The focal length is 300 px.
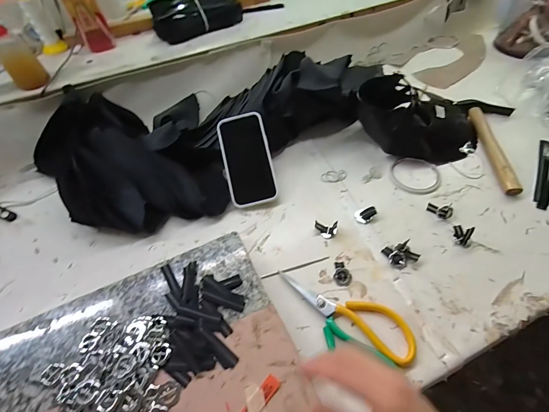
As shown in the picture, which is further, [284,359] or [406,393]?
[284,359]

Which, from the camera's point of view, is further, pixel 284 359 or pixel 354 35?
pixel 354 35

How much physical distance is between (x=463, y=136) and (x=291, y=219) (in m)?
0.380

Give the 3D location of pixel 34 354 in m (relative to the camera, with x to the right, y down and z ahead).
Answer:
(-0.298, 0.184, 0.372)

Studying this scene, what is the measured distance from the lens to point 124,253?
47.8 centimetres

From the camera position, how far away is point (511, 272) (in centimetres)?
41.3

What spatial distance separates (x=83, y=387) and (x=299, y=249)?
1.025 ft

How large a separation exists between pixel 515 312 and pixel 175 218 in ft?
1.661

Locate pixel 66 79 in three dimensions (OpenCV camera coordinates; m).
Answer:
(-0.452, -0.276, 0.652)

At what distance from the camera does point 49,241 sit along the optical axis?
505 millimetres

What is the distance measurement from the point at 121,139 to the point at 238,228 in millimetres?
253

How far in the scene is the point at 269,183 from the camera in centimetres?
51.0

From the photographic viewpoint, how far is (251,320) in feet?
1.236

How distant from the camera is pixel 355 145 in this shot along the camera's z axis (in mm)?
591

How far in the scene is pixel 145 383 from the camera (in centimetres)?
33.6

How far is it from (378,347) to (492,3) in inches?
38.09

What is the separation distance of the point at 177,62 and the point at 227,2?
0.213 m

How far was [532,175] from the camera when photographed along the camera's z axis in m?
0.515

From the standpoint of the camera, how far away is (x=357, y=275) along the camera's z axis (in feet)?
1.395

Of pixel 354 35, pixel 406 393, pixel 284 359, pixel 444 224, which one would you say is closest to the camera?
pixel 406 393

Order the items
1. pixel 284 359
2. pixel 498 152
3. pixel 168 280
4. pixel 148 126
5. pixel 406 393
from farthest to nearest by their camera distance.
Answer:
pixel 148 126, pixel 498 152, pixel 168 280, pixel 284 359, pixel 406 393

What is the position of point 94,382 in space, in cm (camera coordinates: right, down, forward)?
(-20.2, 19.8, 33.5)

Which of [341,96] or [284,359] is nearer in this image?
[284,359]
